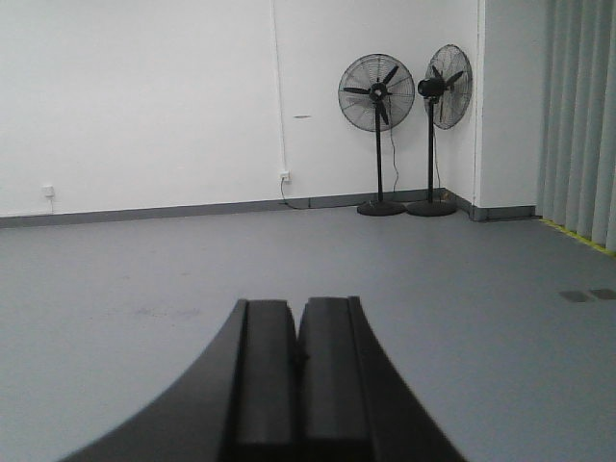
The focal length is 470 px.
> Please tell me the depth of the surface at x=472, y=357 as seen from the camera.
1.76 m
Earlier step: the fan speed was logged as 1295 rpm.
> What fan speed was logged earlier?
1295 rpm
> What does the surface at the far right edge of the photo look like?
It is pale with vertical ridges or folds.
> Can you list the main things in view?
Two standing fans, white walls, a grey floor, wall sockets with a cable, a ridged pale surface, a yellow floor line and dark gripper fingers.
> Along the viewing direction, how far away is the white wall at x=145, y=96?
3.95 m
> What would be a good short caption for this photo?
Sparse room with pedestal fans
